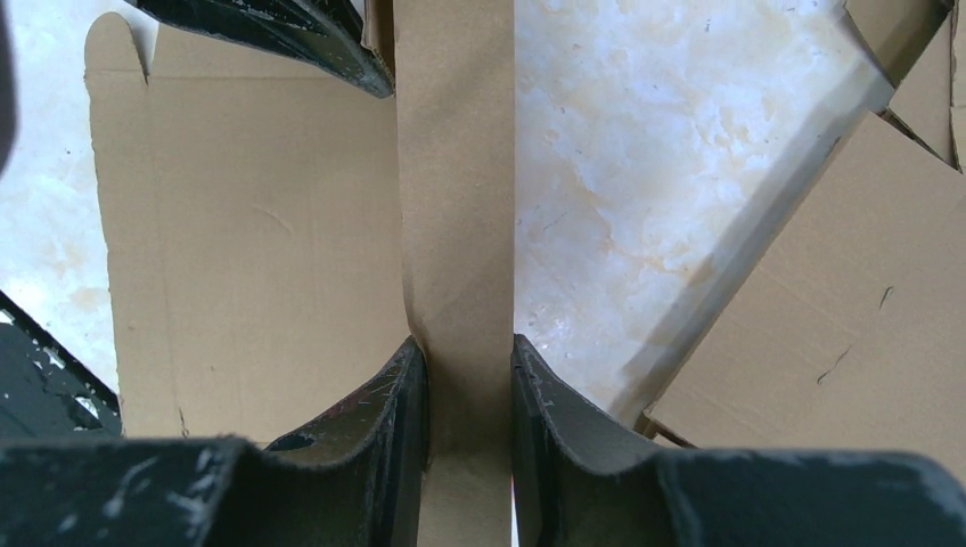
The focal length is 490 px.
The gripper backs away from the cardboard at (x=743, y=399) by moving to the left.
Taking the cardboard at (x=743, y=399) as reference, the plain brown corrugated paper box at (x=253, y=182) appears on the left side in the photo.
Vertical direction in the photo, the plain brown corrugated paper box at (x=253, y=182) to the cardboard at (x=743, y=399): down.
